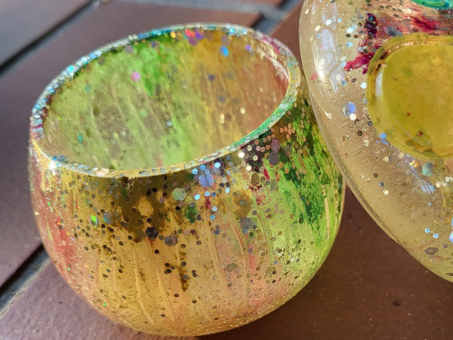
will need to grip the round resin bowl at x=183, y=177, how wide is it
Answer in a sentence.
The width across the round resin bowl at x=183, y=177 works out to 8.1cm.
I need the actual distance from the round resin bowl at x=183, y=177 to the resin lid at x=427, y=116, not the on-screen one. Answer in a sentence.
The round resin bowl at x=183, y=177 and the resin lid at x=427, y=116 sit about 6.4cm from each other.
